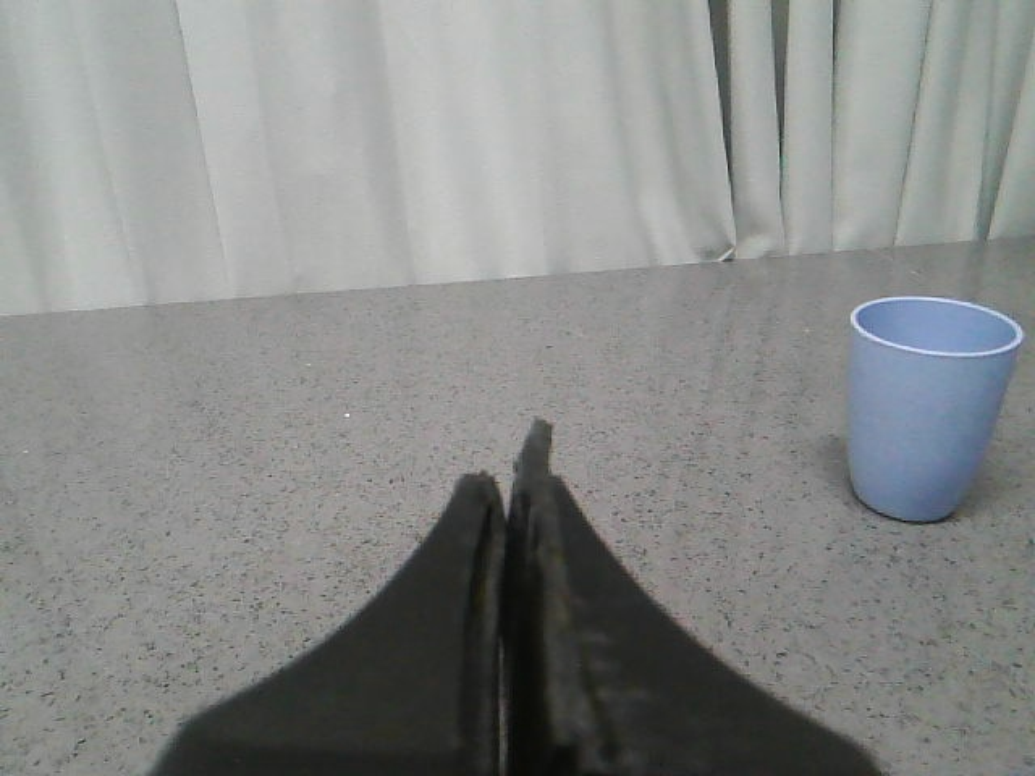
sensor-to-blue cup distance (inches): 15
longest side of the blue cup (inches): 5
